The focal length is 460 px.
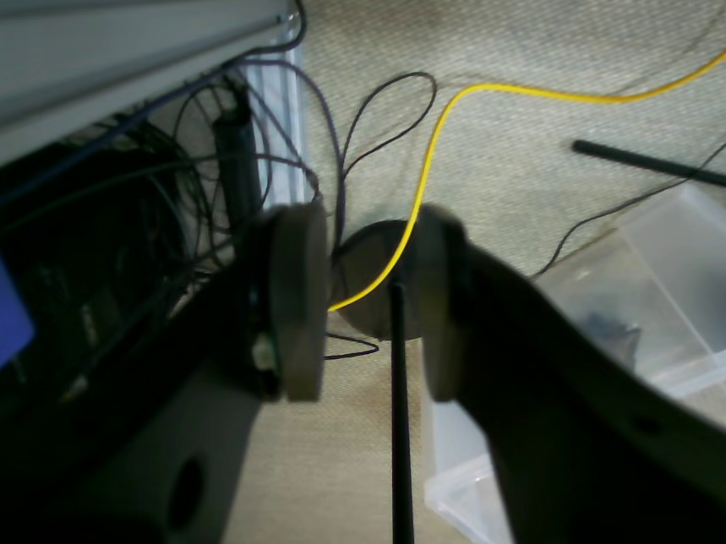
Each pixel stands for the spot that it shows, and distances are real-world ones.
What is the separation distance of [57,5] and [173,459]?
18.3 cm

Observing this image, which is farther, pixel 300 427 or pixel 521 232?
pixel 300 427

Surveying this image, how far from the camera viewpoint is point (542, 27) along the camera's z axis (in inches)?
21.69

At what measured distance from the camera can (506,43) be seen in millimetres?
562

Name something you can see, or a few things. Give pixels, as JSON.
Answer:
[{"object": "clear plastic bin", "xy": [679, 295]}, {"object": "thin black pole", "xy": [401, 432]}, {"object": "yellow cable", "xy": [426, 170]}]

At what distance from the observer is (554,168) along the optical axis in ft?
2.12

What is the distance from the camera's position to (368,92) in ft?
1.97

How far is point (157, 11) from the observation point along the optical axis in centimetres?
23.5

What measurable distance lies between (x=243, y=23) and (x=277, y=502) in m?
1.07

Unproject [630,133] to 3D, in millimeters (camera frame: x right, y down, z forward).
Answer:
(360, -187, 615)

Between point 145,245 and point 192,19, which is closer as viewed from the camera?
point 192,19

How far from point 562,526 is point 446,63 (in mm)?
596

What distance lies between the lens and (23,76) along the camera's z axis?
0.506 feet

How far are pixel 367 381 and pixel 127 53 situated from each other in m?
0.75

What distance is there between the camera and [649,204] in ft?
2.15

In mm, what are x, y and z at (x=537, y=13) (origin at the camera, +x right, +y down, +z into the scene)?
(208, -309, 543)

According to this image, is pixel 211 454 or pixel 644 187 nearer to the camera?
pixel 211 454

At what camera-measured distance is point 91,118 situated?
0.625 ft
